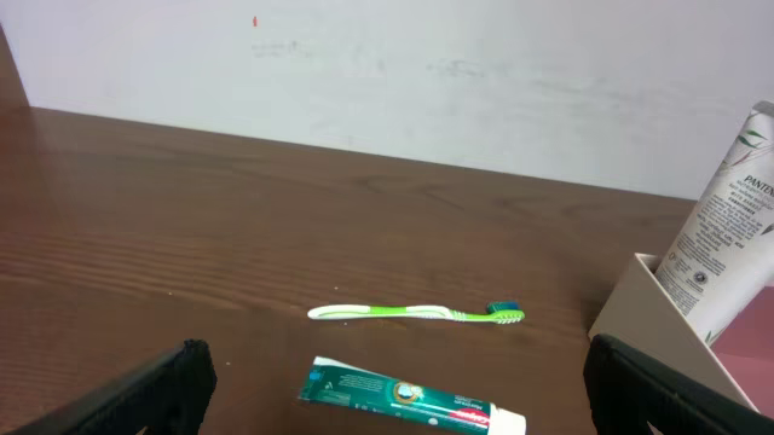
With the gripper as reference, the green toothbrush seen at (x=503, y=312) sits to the right.
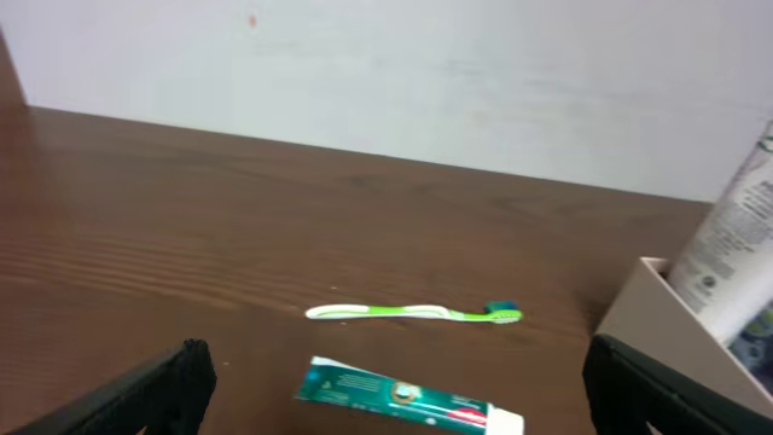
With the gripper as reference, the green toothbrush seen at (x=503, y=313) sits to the right.
